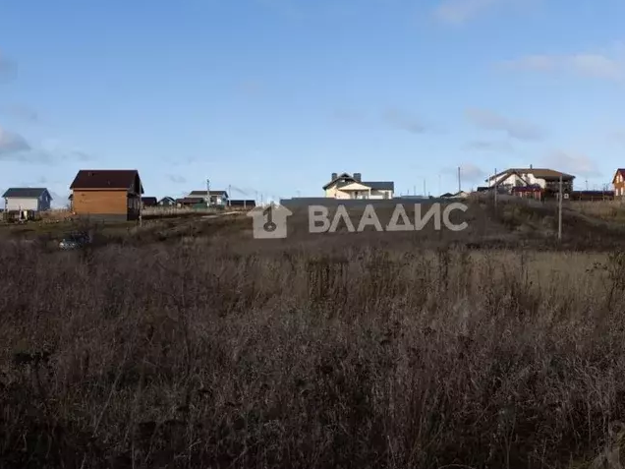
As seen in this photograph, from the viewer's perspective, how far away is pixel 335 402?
401cm

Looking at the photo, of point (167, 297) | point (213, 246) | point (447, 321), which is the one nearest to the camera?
point (447, 321)

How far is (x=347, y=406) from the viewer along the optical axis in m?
3.93

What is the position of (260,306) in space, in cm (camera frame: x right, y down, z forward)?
(-57, 80, 759)

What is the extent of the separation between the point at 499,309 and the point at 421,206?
4810 centimetres

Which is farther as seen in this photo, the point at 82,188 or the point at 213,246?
the point at 82,188

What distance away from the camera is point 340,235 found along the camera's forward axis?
37238mm

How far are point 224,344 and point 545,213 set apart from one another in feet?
172

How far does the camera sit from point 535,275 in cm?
925

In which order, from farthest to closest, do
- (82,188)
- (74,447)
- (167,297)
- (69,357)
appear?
(82,188) → (167,297) → (69,357) → (74,447)

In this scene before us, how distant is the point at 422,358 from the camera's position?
4.45 meters

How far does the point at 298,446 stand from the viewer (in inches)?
129

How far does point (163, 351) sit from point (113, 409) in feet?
5.80

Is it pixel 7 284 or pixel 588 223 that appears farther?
pixel 588 223

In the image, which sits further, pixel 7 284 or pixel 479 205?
pixel 479 205

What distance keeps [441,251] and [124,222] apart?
5623 cm

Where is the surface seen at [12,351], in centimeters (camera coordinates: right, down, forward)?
(-227, 89, 530)

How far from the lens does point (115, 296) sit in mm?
7600

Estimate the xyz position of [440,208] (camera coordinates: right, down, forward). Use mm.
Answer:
(10382, -2056, 53800)

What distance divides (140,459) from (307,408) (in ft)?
3.43

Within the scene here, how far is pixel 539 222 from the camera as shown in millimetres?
50133

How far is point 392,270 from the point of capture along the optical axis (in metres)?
8.84

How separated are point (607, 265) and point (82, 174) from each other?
74.2 meters
